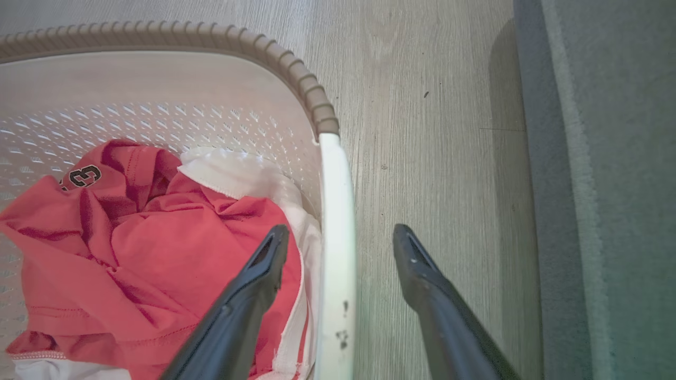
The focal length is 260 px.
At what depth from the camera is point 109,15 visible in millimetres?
387

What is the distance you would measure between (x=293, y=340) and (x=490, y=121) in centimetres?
27.6

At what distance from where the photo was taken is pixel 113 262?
175mm

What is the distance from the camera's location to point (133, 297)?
0.170 metres

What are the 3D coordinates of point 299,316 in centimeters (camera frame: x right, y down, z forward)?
(-2.4, 8.2, 16.7)

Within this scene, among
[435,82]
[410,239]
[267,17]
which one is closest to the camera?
[410,239]

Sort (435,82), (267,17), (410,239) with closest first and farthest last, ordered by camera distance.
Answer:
(410,239)
(435,82)
(267,17)

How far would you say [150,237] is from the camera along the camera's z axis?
178 mm

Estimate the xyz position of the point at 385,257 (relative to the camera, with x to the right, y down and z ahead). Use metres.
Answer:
(0.046, 0.066, 0.247)

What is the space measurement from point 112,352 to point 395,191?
25.4cm

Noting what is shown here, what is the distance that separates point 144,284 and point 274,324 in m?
0.091

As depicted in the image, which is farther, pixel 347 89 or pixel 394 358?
pixel 347 89

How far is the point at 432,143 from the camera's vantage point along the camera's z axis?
27.6 cm

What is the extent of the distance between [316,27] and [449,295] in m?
0.361

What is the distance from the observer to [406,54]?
0.312 m

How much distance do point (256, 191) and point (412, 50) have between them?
25.5cm

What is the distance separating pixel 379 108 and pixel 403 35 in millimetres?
109

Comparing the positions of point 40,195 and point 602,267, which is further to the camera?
point 40,195

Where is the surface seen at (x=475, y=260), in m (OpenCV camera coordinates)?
(0.126, 0.067, 0.238)

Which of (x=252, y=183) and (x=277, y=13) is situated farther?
(x=277, y=13)

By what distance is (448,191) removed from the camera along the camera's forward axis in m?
0.259

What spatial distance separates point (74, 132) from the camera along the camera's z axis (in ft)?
0.608

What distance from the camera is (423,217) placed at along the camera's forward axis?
0.254 meters
